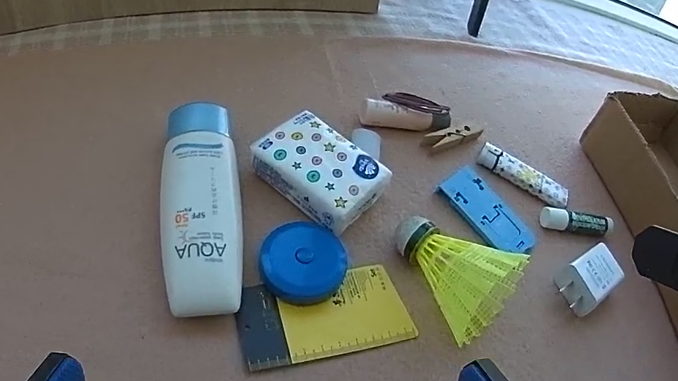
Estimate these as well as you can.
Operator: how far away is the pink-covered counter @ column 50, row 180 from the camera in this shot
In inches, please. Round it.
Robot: 11 inches
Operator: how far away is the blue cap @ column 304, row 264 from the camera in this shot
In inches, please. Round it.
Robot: 10 inches
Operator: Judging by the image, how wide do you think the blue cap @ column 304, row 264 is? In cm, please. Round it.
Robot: 5 centimeters
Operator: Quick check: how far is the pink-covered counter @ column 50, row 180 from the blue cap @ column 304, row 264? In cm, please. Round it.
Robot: 18 centimeters
